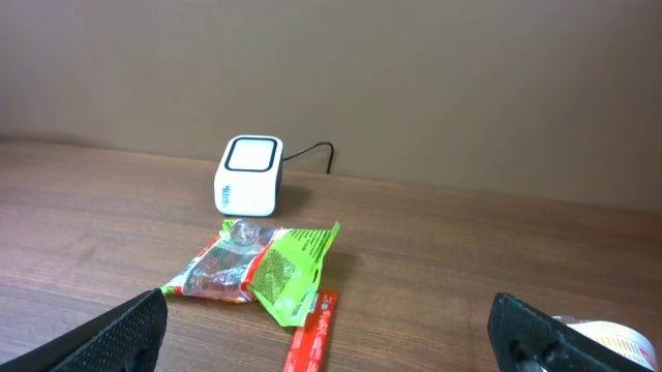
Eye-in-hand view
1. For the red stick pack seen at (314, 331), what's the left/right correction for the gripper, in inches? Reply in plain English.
Centering the tool tip on the red stick pack seen at (314, 331) calls for a sideways translation of 0.5 inches to the left.
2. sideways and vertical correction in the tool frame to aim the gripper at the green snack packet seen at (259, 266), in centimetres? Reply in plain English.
The alignment correction needed for the green snack packet seen at (259, 266) in gripper coordinates is 6.9 centimetres to the left and 13.9 centimetres down.
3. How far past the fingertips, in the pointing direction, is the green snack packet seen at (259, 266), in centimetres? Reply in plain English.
The approach depth from the fingertips to the green snack packet seen at (259, 266) is about 19.5 centimetres.
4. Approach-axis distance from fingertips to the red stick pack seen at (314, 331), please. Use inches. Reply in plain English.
The approach depth from the fingertips to the red stick pack seen at (314, 331) is about 6.0 inches.
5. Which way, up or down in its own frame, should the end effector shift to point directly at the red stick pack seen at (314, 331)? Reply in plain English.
To aim directly at the red stick pack seen at (314, 331), the end effector must shift, in its own frame, down.
